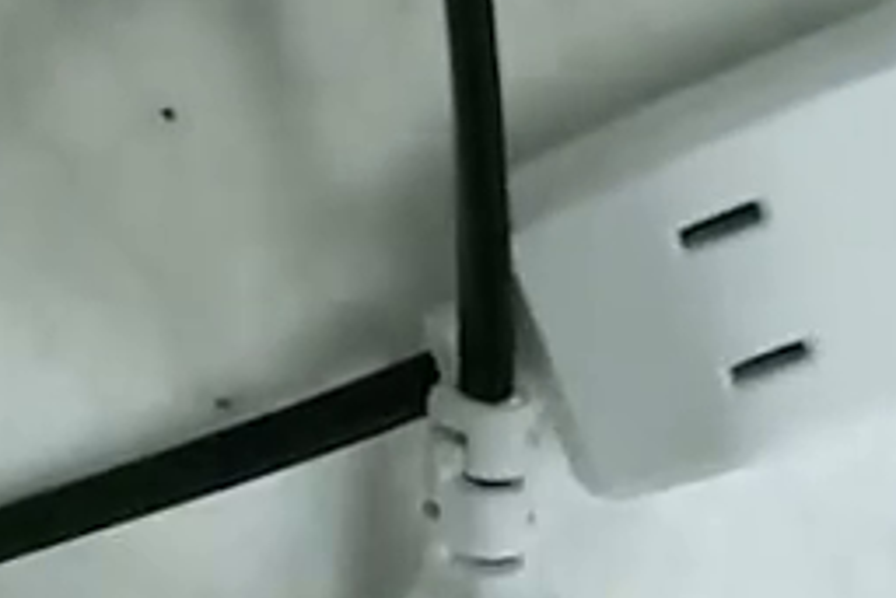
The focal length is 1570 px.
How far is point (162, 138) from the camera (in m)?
0.143
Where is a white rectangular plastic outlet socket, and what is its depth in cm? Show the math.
Location: (831, 225)
Opposite edges: (743, 68), (888, 398)
Apparent span = sqrt((888 - 743)^2 + (398 - 68)^2) = 360 px
Real span: about 3.1 cm
Depth = focal length * real span / apparent span = 1570 * 3.1 / 360 = 13.5 cm
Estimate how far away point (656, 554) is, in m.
0.157
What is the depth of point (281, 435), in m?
0.149
